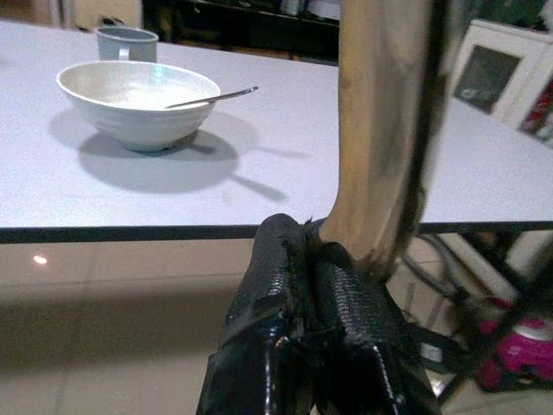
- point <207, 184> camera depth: 13 inches
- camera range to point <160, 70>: 16 inches
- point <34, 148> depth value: 12 inches
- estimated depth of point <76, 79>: 13 inches
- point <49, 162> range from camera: 12 inches
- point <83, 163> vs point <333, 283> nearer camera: Point <333, 283>
